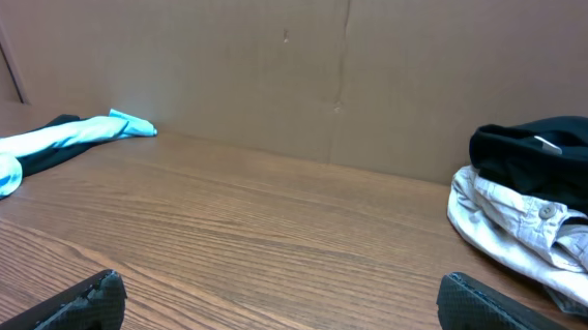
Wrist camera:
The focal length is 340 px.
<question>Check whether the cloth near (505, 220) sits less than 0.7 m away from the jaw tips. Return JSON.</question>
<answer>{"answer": true}</answer>
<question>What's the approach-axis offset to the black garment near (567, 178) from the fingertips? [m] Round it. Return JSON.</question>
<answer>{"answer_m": 0.23}</answer>
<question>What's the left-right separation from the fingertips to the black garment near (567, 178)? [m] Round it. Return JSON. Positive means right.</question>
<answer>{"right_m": 0.29}</answer>
